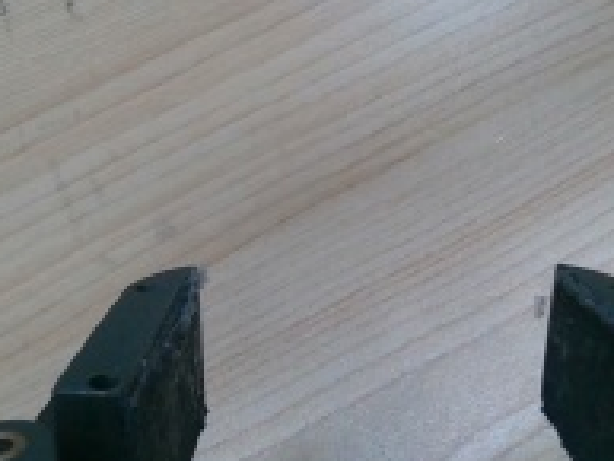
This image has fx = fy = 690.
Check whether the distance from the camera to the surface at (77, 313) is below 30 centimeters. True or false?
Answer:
True
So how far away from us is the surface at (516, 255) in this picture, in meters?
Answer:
0.156 meters
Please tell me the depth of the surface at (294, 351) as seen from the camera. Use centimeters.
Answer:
15.2 centimeters
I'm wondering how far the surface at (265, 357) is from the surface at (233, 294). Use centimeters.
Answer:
1.8 centimeters
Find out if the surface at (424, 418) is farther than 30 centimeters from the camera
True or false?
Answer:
False
